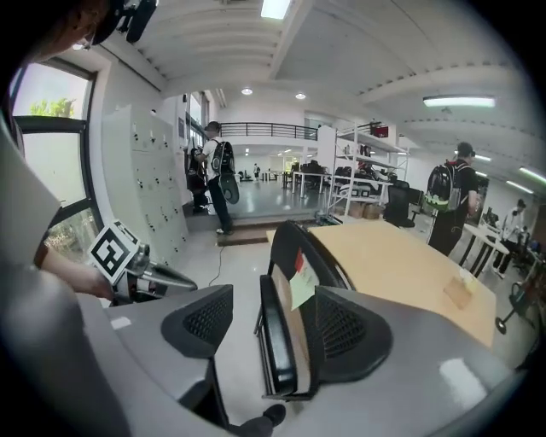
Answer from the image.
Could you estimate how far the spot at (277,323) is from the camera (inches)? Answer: About 12.1 in.
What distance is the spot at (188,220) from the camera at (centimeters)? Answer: About 217.3 cm.
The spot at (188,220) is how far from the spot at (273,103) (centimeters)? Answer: About 668.9 cm.
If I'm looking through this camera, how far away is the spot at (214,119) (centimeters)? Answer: About 487.3 cm.
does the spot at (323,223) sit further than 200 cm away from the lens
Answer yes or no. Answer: Yes.
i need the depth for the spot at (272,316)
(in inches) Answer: About 12.9 in.
